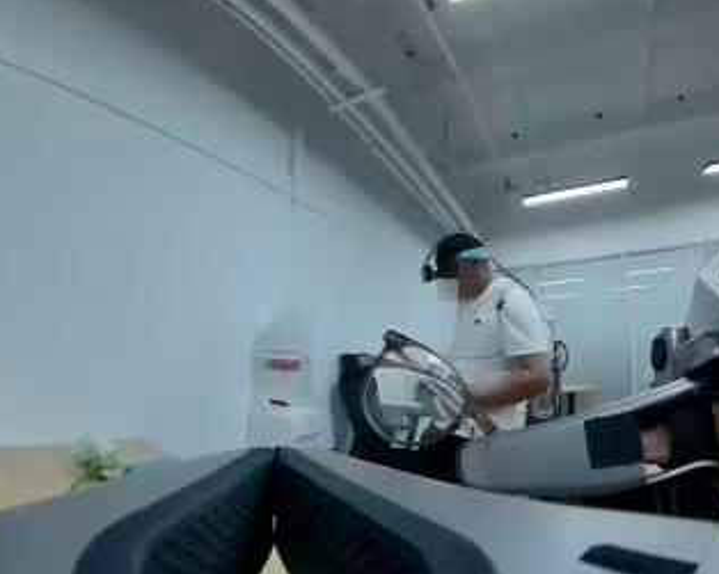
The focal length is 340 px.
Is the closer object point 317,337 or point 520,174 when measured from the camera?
point 317,337

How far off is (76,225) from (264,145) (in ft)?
4.648

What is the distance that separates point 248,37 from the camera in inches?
85.55

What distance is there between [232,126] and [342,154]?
1346mm

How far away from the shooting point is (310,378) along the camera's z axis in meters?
1.942

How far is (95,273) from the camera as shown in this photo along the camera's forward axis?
3.832ft

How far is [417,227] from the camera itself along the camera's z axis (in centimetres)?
460.7

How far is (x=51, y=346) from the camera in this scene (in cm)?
98.1

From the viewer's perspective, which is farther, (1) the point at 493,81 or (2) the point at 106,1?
(1) the point at 493,81

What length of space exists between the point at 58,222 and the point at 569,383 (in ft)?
18.524

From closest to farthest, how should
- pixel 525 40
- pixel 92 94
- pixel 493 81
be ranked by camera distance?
pixel 92 94 → pixel 525 40 → pixel 493 81

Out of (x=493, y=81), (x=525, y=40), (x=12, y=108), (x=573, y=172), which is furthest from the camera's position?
(x=573, y=172)

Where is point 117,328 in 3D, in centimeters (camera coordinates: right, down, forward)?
(-101.7, 18.4, 123.7)

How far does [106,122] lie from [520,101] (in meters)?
4.272

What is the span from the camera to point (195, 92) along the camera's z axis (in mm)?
1719

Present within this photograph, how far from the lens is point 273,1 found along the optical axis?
4.893ft

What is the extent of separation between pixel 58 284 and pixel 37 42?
1.152m

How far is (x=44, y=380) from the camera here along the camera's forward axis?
3.084ft

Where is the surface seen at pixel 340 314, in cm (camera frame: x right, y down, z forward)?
(-15.1, 22.0, 277.3)

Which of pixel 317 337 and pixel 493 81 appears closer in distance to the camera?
pixel 317 337

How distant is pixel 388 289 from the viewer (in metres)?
3.590

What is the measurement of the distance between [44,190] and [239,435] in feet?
5.156

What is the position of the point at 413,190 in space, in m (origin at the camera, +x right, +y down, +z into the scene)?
(0.582, -1.004, 3.641)
